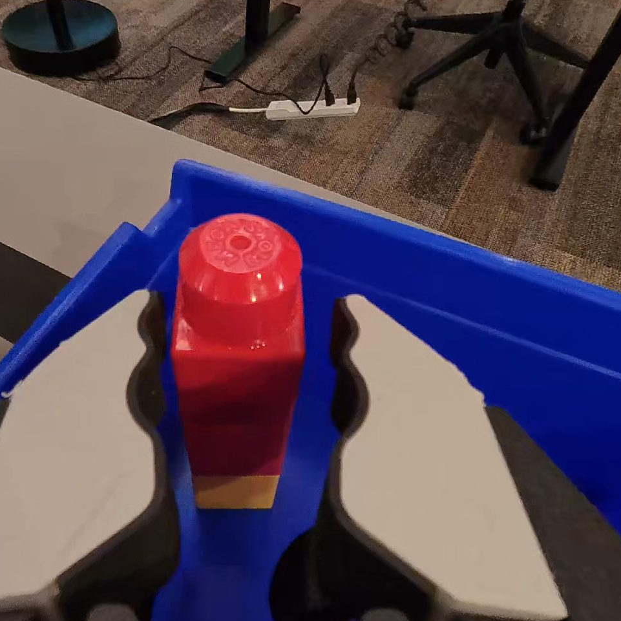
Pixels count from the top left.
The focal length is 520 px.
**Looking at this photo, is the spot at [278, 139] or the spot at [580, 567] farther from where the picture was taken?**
The spot at [278, 139]

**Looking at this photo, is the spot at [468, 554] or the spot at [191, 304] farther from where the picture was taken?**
The spot at [191, 304]

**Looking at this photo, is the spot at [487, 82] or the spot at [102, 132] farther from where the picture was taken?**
The spot at [487, 82]

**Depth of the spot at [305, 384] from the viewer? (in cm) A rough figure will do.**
24 centimetres

